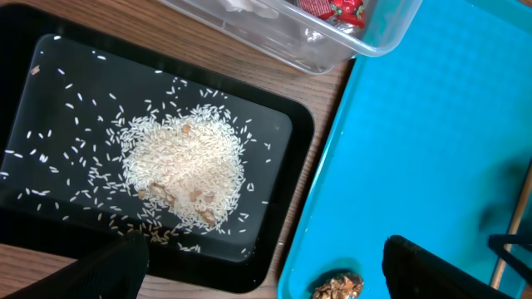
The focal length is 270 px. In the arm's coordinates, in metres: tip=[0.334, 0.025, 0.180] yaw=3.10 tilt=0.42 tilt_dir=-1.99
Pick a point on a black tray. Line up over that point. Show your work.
Black tray: pixel (224, 270)
Where the gripper would land: (236, 171)
Gap right in the image ≈ -0.012 m
Gap up in the image ≈ -0.102 m
Image right, in the arm's axes = (cos(yaw), sin(yaw)) = (cos(3.10), sin(3.10)) = (-0.999, 0.042)
Image up, in the arm's axes = (-sin(yaw), cos(yaw)) = (-0.042, -0.999)
Move = gap right × image right + gap up × image up = -0.012 × (-0.999, 0.042) + (-0.102) × (-0.042, -0.999) = (0.016, 0.101) m
New position = tip + move = (0.334, 0.025) + (0.016, 0.101) = (0.350, 0.126) m
Distance to move = √(0.016² + 0.101²) = 0.102 m
Lined up before the move (within 0.02 m)? 0.102 ≥ 0.02, so no
